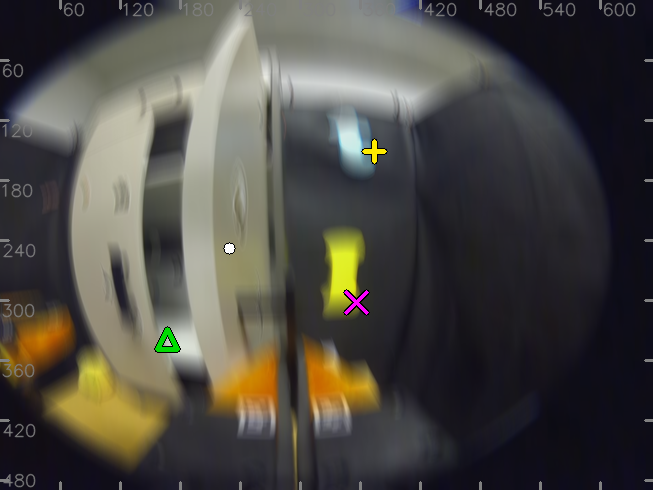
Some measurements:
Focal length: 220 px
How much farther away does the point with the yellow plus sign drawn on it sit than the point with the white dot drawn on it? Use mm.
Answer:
743 millimetres farther.
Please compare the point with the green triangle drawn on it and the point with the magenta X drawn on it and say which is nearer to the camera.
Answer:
Going with the point with the green triangle drawn on it.
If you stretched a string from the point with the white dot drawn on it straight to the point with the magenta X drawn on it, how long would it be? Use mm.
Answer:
Close to 796 millimetres.
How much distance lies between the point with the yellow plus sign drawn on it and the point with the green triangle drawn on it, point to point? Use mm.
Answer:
I'd say 1070 millimetres.
